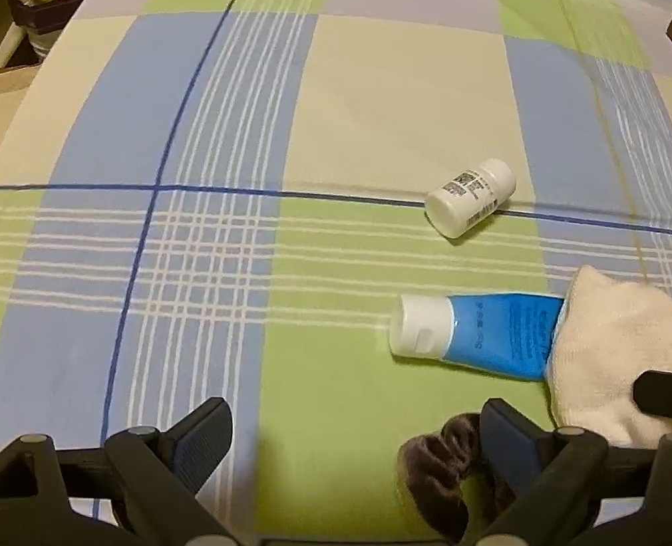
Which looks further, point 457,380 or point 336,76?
point 336,76

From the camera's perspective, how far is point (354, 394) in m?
0.220

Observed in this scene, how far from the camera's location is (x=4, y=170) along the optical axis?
0.884 ft

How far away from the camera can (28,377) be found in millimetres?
213

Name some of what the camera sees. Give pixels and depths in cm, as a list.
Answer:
- cloth [624, 356]: 19.0 cm
- dark scrunchie [440, 479]: 17.2 cm
- small white bottle [471, 196]: 24.5 cm

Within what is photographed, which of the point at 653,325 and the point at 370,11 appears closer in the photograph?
the point at 653,325

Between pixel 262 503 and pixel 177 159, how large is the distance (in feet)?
0.637

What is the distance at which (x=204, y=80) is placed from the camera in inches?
12.07

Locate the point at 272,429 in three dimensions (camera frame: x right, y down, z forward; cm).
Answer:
(-2.8, 6.9, 21.0)

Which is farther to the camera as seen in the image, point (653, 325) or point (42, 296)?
point (42, 296)

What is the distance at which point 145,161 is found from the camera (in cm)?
27.5

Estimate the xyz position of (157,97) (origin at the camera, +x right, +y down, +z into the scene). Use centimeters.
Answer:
(-11.9, -11.6, 29.9)

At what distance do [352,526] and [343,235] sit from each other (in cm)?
14.4

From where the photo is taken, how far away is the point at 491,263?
0.835 ft

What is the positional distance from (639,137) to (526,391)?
0.222 m

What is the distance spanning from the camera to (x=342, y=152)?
0.283 metres

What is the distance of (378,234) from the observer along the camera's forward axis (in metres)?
0.259

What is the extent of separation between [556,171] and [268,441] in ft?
0.759
